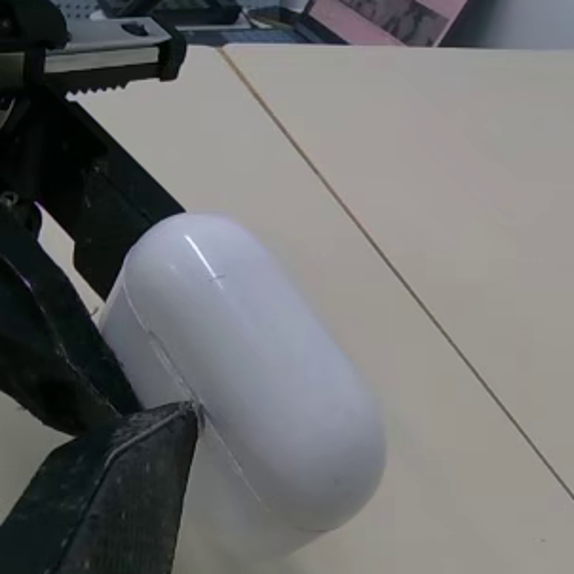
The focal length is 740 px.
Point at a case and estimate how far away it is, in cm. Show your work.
Pixel: (246, 373)
Edge pixels: (142, 239), (335, 528)
Apparent size = sqrt((335 - 142)^2 + (528 - 239)^2) = 348 px
Physical size: about 5.1 cm
Depth = focal length * physical size / apparent size = 740 * 5.1 / 348 = 10.8 cm
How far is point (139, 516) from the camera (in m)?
0.081
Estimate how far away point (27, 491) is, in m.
0.071
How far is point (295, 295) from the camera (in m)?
0.111
